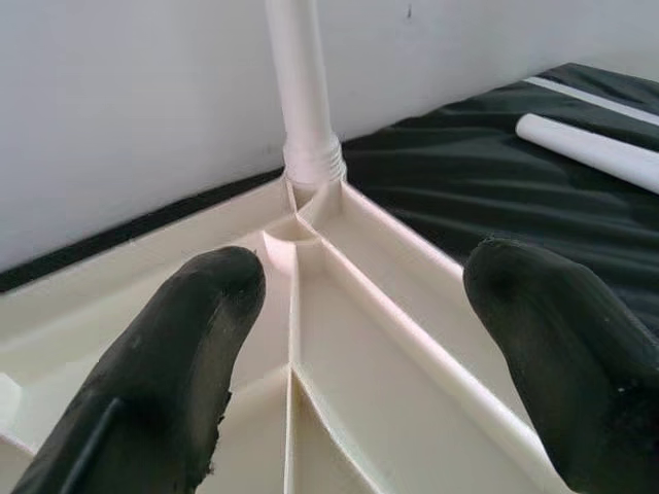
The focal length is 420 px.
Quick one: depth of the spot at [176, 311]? 0.068 metres
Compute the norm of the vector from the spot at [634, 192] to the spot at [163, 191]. 0.452 metres
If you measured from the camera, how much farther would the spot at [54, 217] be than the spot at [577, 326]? 0.313 metres
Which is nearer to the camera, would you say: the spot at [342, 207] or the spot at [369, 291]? the spot at [369, 291]
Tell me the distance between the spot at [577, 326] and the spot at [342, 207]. 0.319 metres
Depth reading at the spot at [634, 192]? 0.387 metres
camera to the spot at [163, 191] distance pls 0.408 metres
